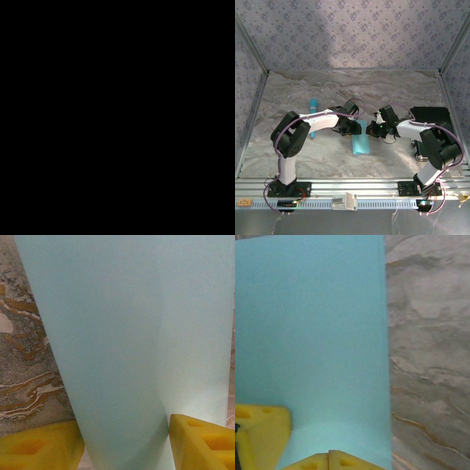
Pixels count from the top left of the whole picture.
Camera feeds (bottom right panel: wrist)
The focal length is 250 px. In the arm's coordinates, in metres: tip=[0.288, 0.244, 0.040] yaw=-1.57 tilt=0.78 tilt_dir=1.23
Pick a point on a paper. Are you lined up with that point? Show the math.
Paper: at (305, 331)
Spot straight below the gripper: (366, 440)
Error right in the picture ~ -0.033 m
Error up in the picture ~ 0.048 m
Picture right, in the arm's axes = (cos(yaw), sin(yaw)) = (cos(-1.57), sin(-1.57)) = (0.001, -1.000)
Picture up, in the arm's axes = (-sin(yaw), cos(yaw)) = (1.000, 0.001)
Move = error right * picture right + error up * picture up = -0.033 * (0.001, -1.000) + 0.048 * (1.000, 0.001) = (0.048, 0.033) m
Target = tip + move = (0.288, 0.244) + (0.048, 0.033) = (0.336, 0.277) m
Distance to move = sqrt(0.048**2 + 0.033**2) = 0.058 m
Lined up (within 0.02 m)? 0.058 >= 0.02, so no
